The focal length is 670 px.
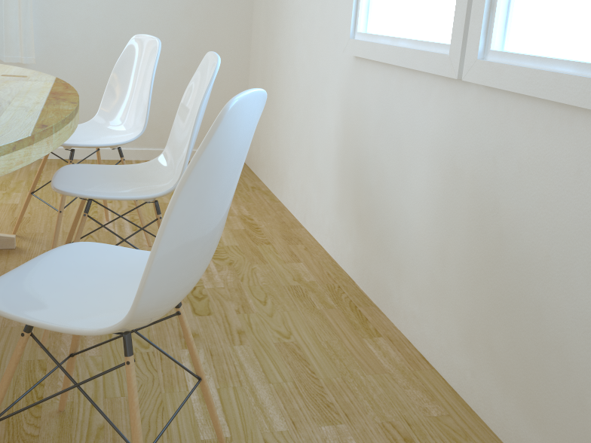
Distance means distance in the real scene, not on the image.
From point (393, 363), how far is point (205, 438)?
0.69m

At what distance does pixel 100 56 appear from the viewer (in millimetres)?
4200

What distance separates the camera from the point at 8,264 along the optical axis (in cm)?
263

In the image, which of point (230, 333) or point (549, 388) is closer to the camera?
point (549, 388)

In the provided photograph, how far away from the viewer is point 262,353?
2.13 metres

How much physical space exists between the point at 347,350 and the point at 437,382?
305 millimetres

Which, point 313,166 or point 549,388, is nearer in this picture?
point 549,388

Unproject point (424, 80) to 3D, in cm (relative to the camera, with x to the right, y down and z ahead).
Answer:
(42, -46, 214)

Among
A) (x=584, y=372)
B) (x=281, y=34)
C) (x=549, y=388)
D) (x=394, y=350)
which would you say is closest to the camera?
(x=584, y=372)

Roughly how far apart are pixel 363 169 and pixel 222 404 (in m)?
1.15

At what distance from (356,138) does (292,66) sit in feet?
3.35

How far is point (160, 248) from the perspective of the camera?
1.13 meters

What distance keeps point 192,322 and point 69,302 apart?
98 centimetres

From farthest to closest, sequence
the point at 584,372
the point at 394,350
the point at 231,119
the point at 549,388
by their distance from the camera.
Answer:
the point at 394,350, the point at 549,388, the point at 584,372, the point at 231,119

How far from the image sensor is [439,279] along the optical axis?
2085mm

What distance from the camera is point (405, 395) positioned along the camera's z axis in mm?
1966

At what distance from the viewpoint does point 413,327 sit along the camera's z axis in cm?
226

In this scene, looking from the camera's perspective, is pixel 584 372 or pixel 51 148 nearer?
pixel 584 372

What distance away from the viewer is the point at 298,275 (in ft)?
9.07

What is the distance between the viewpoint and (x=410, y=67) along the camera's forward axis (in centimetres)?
213

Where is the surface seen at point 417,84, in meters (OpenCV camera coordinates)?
(0.41, -0.46, 2.18)

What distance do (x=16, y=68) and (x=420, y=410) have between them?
206 cm

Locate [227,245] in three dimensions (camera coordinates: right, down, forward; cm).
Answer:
(-31, 11, 304)
